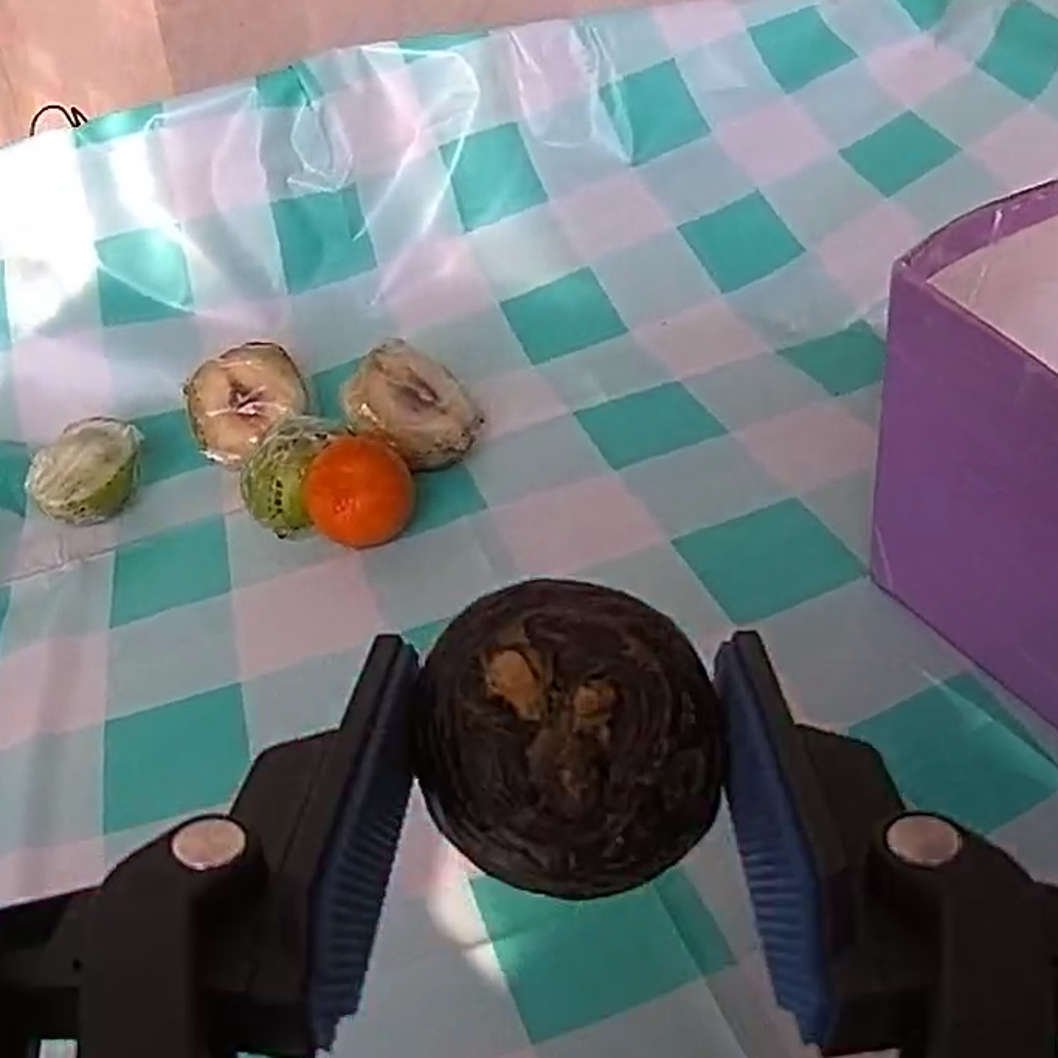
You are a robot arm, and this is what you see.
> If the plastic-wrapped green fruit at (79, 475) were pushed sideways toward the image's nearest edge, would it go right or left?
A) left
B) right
A
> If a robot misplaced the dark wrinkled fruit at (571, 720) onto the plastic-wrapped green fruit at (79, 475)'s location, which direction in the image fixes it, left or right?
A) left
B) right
B
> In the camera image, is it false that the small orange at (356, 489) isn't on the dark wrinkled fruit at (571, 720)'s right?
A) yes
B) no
B
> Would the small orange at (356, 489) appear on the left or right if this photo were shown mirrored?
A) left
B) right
B
